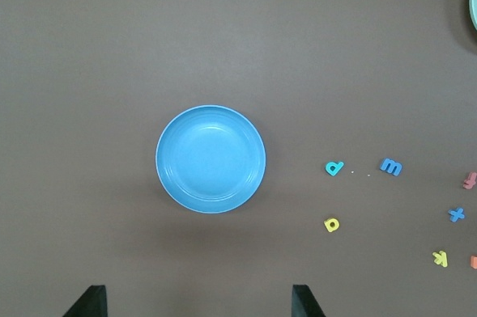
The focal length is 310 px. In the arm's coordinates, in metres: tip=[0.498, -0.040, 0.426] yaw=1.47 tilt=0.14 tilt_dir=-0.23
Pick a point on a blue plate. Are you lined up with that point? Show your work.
Blue plate: pixel (211, 158)
Where the gripper would land: (218, 155)
Gap right in the picture ≈ -0.013 m
Gap up in the picture ≈ -0.004 m
Picture right, in the arm's axes = (cos(yaw), sin(yaw)) = (cos(1.47), sin(1.47)) = (0.101, 0.995)
Picture up, in the arm's axes = (-sin(yaw), cos(yaw)) = (-0.995, 0.101)
Move = gap right * picture right + gap up * picture up = -0.013 * (0.101, 0.995) + (-0.004) * (-0.995, 0.101) = (0.003, -0.013) m
New position = tip + move = (0.498, -0.040) + (0.003, -0.013) = (0.501, -0.053) m
Length of the move = sqrt(0.003^2 + (-0.013)^2) = 0.013 m
Lined up (within 0.02 m)? 0.013 < 0.02, so yes
